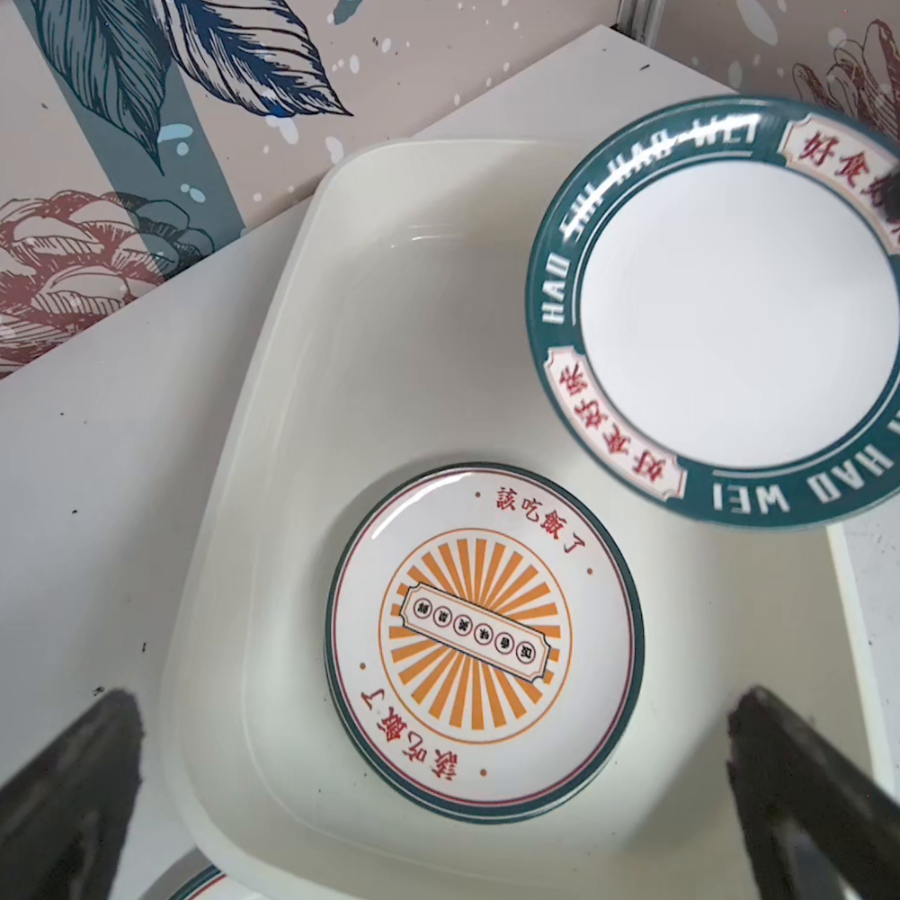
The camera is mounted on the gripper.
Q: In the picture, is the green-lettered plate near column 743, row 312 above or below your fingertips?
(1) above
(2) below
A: 1
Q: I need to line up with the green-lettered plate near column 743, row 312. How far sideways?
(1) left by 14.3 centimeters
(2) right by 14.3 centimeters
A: 2
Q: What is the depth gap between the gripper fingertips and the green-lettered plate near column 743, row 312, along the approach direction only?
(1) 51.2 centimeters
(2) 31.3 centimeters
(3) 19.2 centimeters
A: 3
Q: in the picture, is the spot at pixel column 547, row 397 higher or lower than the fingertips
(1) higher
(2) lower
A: 1
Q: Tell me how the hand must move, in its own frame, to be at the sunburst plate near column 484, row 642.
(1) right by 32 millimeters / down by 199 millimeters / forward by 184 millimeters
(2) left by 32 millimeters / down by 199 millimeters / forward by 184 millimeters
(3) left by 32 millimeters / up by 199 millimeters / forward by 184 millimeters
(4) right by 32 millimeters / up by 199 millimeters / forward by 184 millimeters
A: 1
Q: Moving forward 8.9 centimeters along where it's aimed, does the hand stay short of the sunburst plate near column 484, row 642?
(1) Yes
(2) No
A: 1
